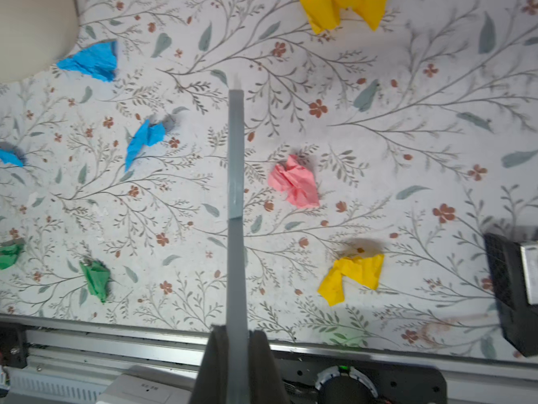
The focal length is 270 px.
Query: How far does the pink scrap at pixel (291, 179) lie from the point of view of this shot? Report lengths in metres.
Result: 0.30 m
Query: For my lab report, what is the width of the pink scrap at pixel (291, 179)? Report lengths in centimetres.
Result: 4 cm
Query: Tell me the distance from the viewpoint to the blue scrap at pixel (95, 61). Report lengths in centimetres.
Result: 36 cm
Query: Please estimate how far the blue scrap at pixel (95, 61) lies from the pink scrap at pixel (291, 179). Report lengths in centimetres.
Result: 30 cm
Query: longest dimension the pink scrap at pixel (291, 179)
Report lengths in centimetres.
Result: 6 cm
